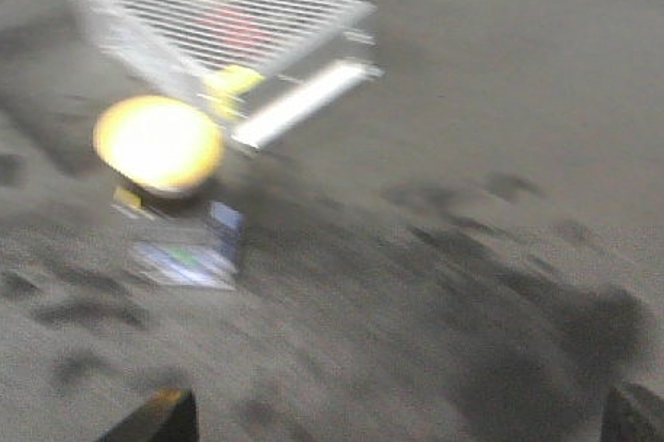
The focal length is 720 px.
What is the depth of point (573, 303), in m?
0.324
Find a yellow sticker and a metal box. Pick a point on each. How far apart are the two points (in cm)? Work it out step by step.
Yellow sticker: at (234, 80), depth ~ 33.9 cm
Metal box: at (221, 21), depth ~ 36.5 cm
Difference in the image plane ~ 3.8 cm
Depth difference = 36.5 - 33.9 = 2.6 cm
Straight-line distance = sqrt(difference in the image plane**2 + depth difference**2) = sqrt(3.8**2 + 2.6**2) = 4.6 cm
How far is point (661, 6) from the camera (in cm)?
46.8
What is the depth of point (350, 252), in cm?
33.2
